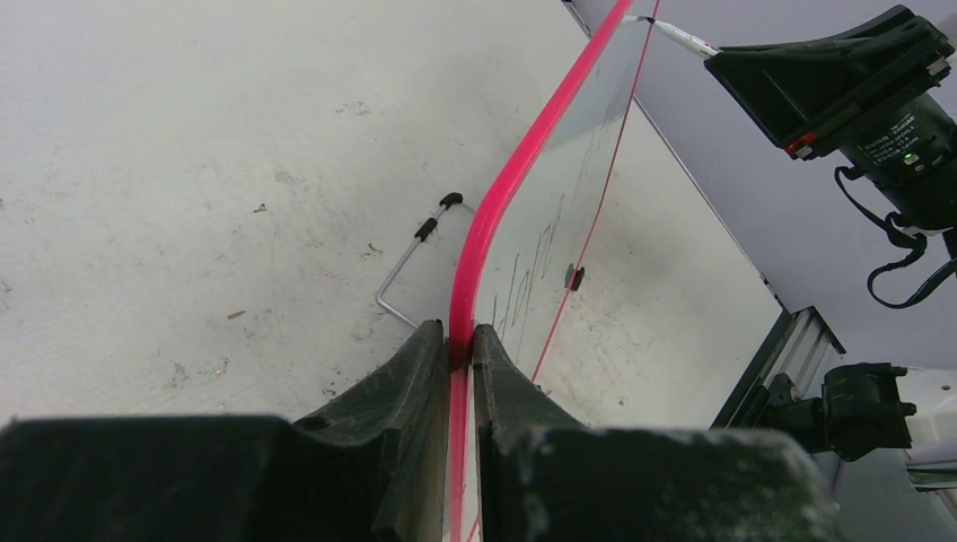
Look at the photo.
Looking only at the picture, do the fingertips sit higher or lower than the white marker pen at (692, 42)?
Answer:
lower
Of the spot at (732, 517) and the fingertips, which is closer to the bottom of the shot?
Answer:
the spot at (732, 517)
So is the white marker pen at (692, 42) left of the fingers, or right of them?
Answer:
right
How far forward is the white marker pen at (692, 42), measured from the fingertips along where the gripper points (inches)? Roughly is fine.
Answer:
11
